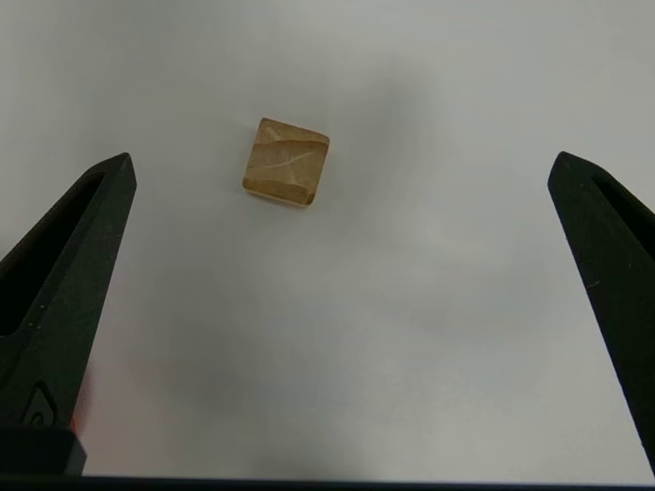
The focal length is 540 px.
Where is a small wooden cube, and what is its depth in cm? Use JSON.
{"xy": [287, 158], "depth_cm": 18.1}
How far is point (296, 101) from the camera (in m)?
0.22
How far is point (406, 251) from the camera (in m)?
0.21
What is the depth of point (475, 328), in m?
0.21
